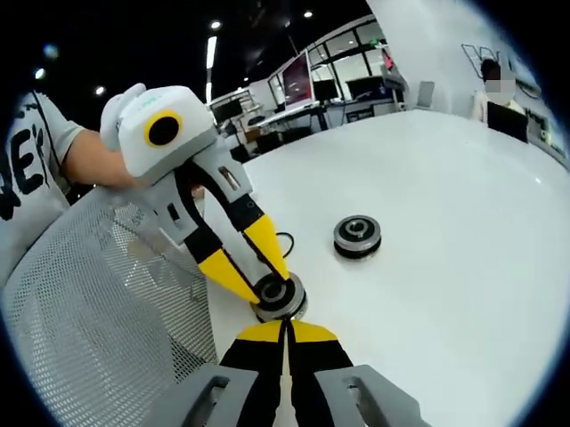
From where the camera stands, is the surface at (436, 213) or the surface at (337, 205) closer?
surface at (436, 213)
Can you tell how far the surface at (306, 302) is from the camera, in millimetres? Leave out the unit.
132
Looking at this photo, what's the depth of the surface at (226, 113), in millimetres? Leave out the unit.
2788
